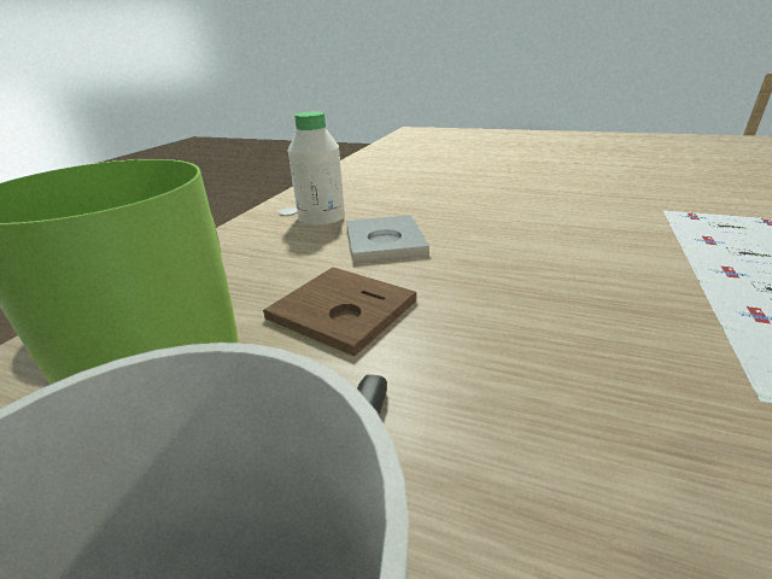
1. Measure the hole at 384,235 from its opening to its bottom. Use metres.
0.005 metres
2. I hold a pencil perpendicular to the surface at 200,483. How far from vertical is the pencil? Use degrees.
90 deg
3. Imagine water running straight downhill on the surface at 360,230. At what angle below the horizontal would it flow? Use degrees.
0 deg
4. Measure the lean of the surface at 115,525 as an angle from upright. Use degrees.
0 deg
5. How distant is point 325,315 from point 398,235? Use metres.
0.149 metres
